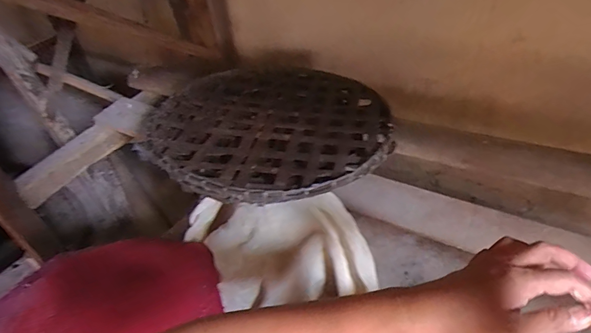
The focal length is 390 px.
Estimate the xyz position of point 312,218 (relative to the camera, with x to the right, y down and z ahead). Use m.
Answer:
(0.025, 0.074, 0.560)

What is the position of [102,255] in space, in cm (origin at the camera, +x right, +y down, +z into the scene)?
(-34.5, 15.8, 69.5)

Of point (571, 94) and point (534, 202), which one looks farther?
point (534, 202)

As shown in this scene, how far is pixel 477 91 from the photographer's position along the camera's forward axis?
0.926 m

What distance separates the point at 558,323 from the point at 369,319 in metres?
0.136

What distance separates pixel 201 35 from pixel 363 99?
1.812 ft

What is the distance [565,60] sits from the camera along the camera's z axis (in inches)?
30.69

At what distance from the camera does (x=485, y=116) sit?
3.121ft

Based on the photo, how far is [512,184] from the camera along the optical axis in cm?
102.3

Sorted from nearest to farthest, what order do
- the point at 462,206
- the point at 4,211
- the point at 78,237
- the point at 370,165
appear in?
the point at 370,165 → the point at 462,206 → the point at 4,211 → the point at 78,237

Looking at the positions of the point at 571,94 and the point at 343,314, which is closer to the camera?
the point at 343,314

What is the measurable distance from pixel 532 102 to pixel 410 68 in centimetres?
28.9

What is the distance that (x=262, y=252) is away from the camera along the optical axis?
1.814ft

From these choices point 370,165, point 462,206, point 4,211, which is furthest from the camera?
point 4,211

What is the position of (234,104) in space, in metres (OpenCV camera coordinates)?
(-0.115, -0.117, 0.731)

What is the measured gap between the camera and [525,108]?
2.907 feet

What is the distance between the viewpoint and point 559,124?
34.23 inches

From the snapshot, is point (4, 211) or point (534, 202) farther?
point (534, 202)

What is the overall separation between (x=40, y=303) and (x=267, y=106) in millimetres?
509

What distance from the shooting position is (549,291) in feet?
0.992

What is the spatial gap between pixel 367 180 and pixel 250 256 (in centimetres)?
24.6

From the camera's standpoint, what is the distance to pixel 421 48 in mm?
960

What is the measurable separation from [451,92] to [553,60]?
22.4 cm
